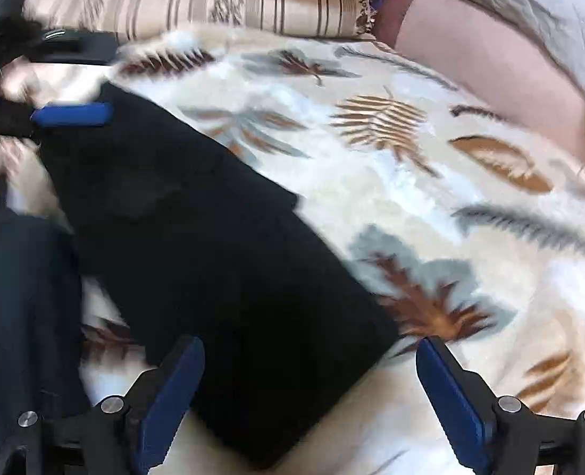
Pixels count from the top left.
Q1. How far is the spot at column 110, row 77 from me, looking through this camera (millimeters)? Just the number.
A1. 360

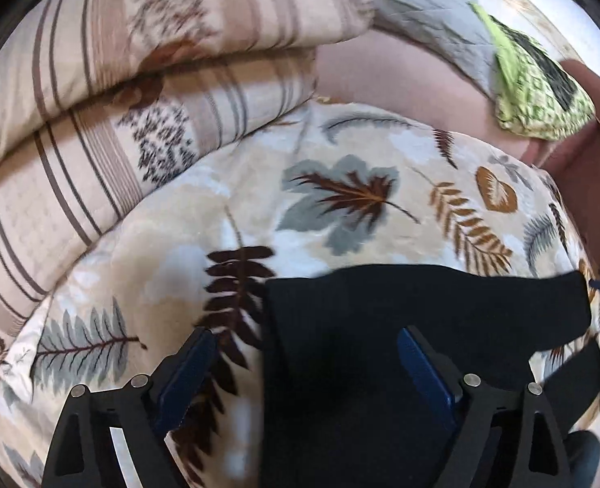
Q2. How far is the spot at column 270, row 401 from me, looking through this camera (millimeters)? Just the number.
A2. 136

